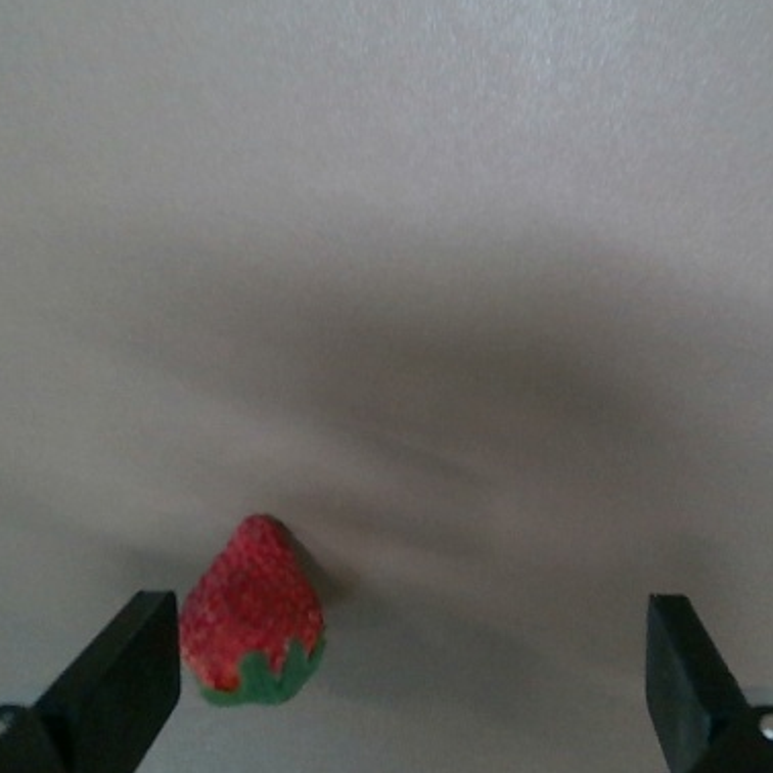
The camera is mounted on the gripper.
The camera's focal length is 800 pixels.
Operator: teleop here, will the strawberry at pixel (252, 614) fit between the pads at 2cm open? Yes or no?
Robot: No
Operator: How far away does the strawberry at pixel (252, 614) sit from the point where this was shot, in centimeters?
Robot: 16.7cm
